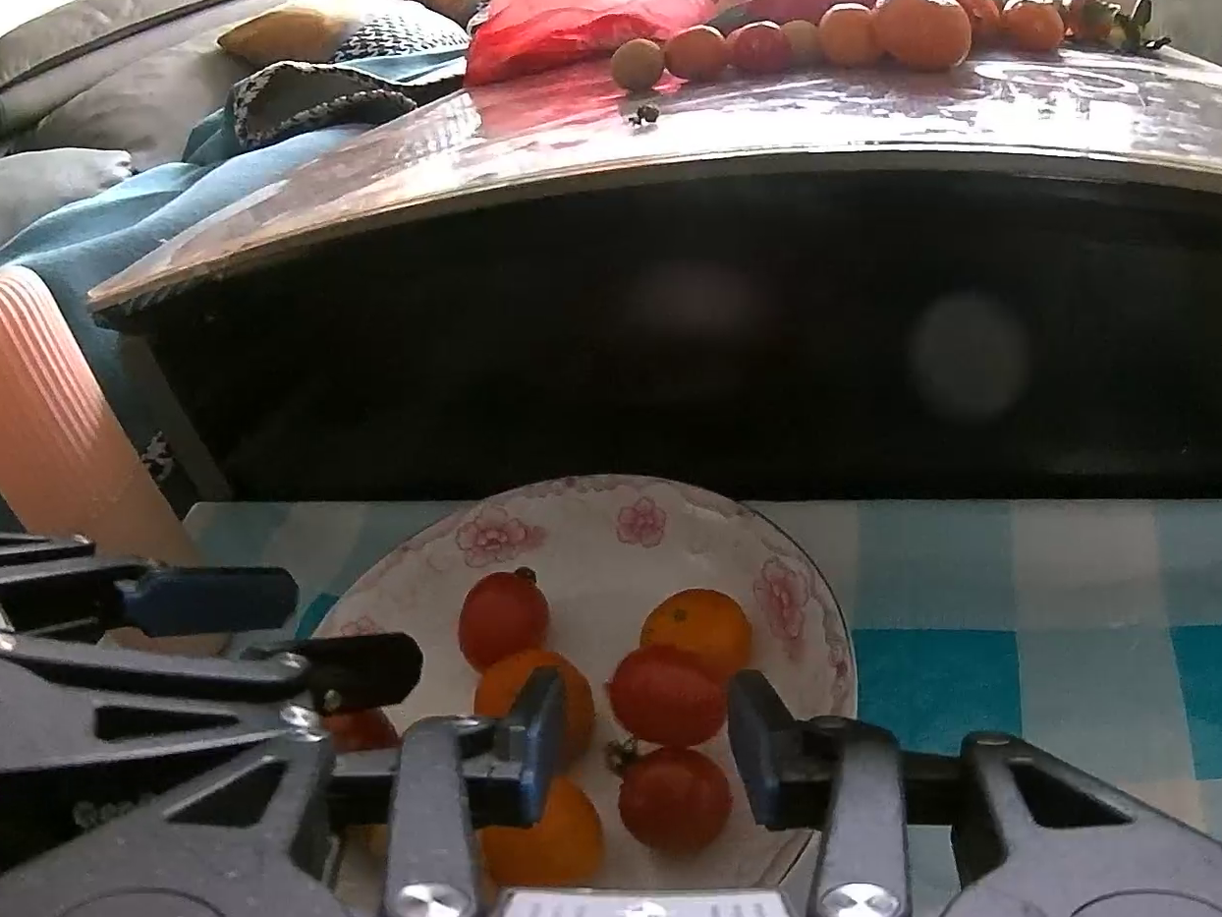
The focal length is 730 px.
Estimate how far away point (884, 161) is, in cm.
16.2
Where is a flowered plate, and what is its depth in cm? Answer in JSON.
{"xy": [609, 545], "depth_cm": 26.2}
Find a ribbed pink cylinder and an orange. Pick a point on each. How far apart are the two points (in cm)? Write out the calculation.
Ribbed pink cylinder: at (58, 452), depth ≈ 20.0 cm
Orange: at (701, 621), depth ≈ 21.0 cm
Offset across the image ≈ 23.2 cm
Depth offset = 21.0 - 20.0 = 1.0 cm
Straight-line distance = sqrt(offset across the image^2 + depth offset^2) = sqrt(23.2^2 + 1.0^2) = 23.2 cm
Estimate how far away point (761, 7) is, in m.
0.322
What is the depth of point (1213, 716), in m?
0.167
